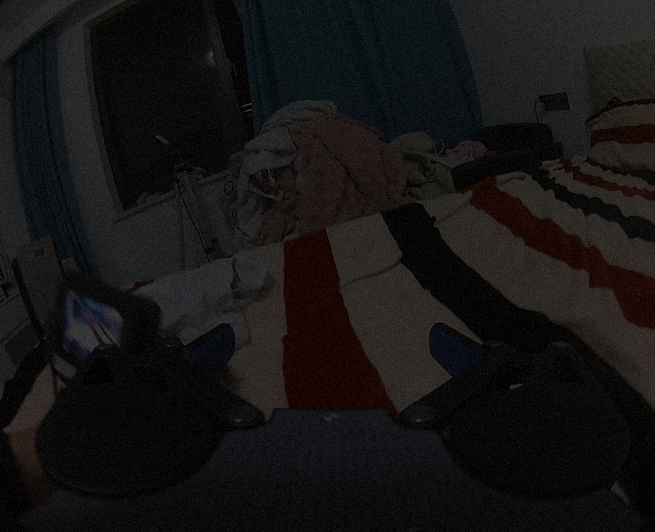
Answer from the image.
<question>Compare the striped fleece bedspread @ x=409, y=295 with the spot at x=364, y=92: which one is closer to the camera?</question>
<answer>The striped fleece bedspread @ x=409, y=295.</answer>
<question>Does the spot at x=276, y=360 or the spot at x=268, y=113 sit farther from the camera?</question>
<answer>The spot at x=268, y=113.</answer>
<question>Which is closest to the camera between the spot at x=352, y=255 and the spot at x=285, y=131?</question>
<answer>The spot at x=352, y=255.</answer>
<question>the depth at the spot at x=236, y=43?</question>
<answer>147.9 centimetres.</answer>
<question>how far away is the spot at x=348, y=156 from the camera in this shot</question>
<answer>110.8 centimetres.</answer>
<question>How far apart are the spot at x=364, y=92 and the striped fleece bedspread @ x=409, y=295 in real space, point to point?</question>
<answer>152.2 centimetres.</answer>
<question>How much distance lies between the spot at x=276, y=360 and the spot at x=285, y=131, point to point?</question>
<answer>107.2 centimetres.</answer>
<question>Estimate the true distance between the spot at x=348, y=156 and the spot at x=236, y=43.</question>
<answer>119.1 centimetres.</answer>
